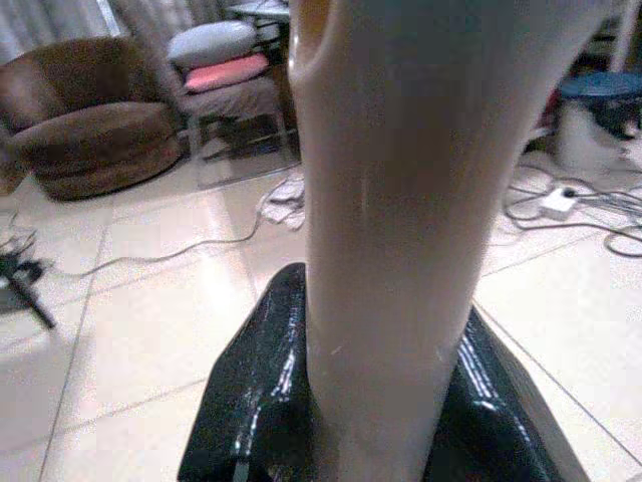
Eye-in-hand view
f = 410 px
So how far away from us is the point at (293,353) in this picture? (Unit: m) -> about 0.058 m
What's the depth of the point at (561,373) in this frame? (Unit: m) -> about 0.820 m
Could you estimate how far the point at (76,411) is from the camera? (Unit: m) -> about 0.921 m
